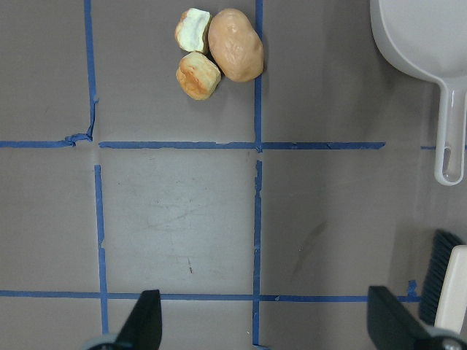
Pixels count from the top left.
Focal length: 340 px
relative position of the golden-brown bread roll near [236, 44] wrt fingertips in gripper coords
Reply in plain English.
Head 0.5 inches to the left, 7.5 inches up and 11.1 inches forward.
